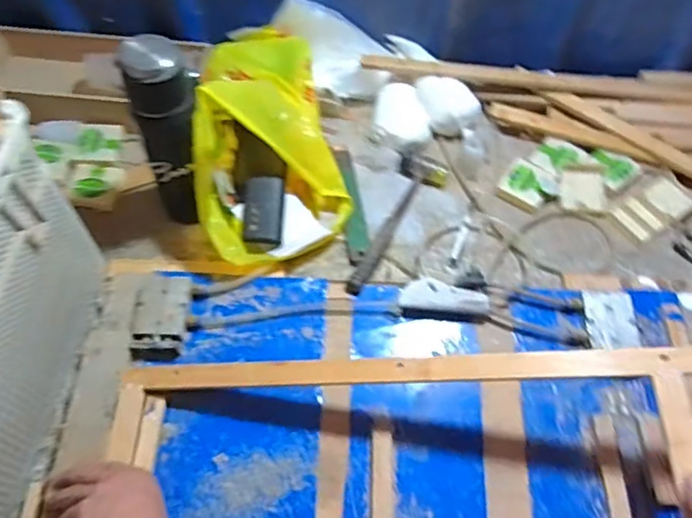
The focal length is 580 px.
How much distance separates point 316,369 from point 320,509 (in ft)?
0.52

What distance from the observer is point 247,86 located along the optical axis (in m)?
0.76

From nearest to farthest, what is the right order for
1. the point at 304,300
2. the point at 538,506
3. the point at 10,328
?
the point at 10,328
the point at 538,506
the point at 304,300

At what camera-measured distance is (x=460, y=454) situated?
2.287 feet

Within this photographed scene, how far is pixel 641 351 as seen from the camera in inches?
23.74

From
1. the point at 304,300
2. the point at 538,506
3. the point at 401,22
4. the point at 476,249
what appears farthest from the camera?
the point at 401,22

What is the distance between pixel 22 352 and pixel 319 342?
1.137ft

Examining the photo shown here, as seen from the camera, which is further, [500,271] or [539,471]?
[500,271]

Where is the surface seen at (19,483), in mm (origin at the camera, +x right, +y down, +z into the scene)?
(-383, 263, 674)

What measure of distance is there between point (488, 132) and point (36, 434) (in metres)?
0.81

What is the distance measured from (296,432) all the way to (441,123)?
1.783 ft

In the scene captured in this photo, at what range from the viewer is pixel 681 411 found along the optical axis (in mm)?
572

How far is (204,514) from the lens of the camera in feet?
2.16

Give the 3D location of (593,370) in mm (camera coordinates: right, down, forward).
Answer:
(259, 117, 601)

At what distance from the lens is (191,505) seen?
0.66m

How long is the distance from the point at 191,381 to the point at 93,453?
5.28 inches

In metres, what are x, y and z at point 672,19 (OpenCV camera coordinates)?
(0.527, -0.386, 0.930)

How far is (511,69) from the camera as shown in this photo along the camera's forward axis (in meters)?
1.01

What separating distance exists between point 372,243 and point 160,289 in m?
0.31

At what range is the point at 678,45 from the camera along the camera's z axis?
964 millimetres

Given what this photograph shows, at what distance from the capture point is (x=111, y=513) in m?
0.56

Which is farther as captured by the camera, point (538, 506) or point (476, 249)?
point (476, 249)

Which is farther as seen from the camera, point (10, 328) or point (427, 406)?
point (427, 406)
